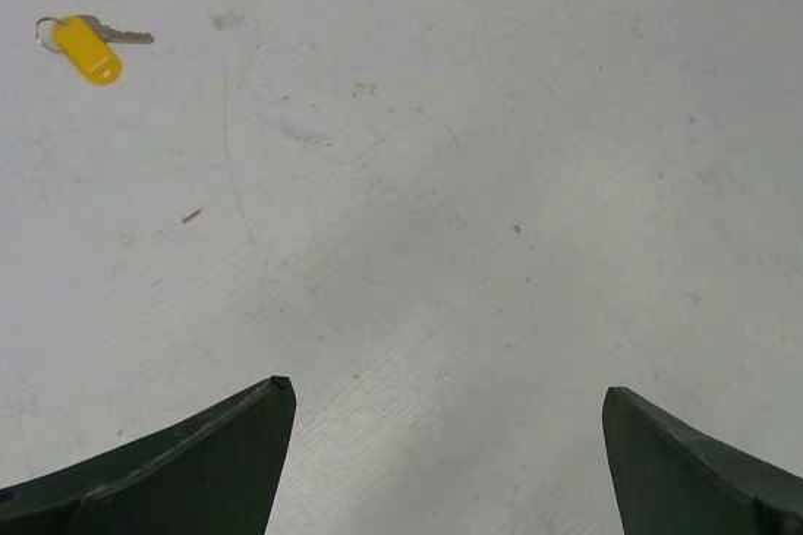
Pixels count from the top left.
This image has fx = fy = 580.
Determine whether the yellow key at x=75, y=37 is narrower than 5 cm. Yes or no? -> Yes
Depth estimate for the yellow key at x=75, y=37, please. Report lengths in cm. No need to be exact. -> The depth is 34 cm.
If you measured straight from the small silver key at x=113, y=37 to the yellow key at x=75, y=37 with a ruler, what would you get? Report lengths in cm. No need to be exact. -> About 2 cm apart.
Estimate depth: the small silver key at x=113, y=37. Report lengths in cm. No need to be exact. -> Depth: 35 cm.
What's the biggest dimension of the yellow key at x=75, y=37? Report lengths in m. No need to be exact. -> 0.05 m or so.
